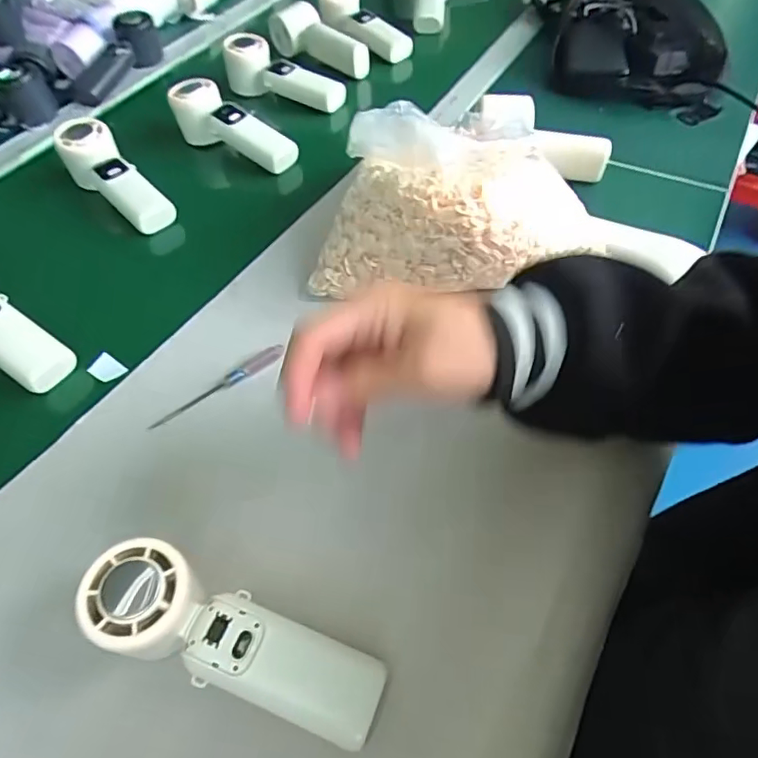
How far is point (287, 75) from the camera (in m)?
0.673
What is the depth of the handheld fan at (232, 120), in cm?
62.0
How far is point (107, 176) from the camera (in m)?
0.561
